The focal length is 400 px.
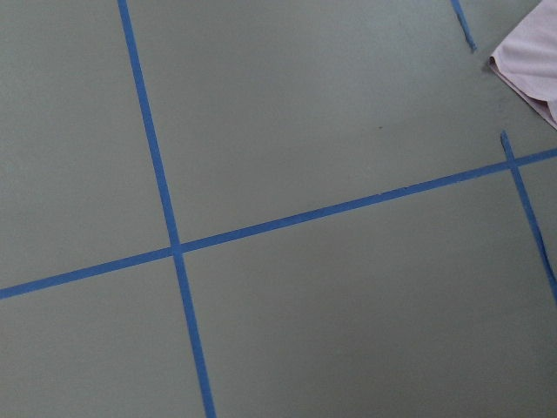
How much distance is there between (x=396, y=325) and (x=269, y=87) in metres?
0.304

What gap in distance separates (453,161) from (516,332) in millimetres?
203

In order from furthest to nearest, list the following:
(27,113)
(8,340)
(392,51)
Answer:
(392,51), (27,113), (8,340)

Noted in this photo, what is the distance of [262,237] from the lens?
1.459 feet

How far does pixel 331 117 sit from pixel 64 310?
35.7 centimetres

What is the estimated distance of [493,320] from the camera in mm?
449

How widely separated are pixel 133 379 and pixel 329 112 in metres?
0.359

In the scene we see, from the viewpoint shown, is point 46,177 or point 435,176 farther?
point 435,176

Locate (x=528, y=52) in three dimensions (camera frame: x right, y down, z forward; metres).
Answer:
(0.313, -0.199, 0.505)

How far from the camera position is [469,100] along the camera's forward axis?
49.0 cm

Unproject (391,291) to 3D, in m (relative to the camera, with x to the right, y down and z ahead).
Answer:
(0.123, 0.088, 0.445)

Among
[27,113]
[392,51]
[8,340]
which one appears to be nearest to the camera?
[8,340]

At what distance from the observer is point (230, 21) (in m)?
0.483

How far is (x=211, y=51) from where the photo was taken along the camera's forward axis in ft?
1.559

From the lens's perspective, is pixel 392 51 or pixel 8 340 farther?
pixel 392 51

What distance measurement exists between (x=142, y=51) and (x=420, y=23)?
0.339 m

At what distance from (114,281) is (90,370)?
9.1 centimetres

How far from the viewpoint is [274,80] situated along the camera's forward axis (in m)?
0.475

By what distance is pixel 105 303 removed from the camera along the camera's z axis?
42.2 centimetres

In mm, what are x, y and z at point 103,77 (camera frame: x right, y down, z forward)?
(-200, -152, 460)

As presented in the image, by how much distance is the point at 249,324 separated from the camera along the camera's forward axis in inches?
16.89

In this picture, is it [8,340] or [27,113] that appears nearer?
[8,340]

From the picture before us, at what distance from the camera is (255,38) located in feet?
1.581
